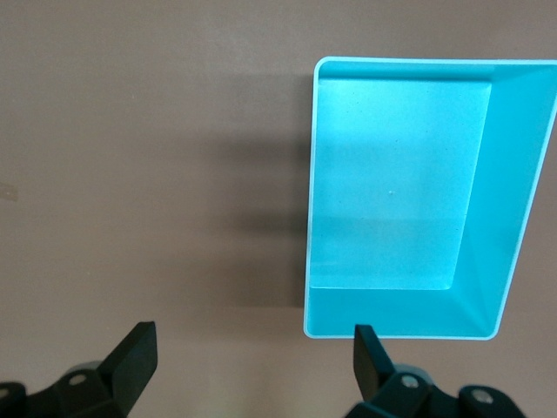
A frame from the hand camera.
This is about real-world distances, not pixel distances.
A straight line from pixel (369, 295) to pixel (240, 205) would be 22.8 centimetres long.
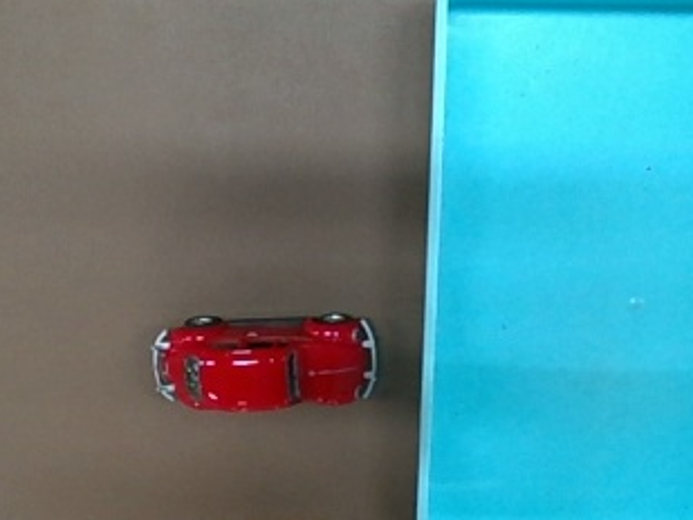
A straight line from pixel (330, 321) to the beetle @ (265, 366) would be 4.4 centimetres long.
